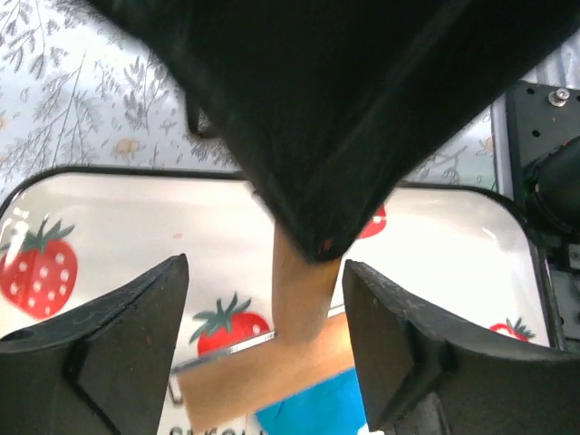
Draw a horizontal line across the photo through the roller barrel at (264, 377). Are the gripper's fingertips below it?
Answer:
no
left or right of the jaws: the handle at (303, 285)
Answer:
right
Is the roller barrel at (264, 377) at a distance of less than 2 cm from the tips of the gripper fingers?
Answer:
no
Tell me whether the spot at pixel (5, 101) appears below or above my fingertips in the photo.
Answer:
above
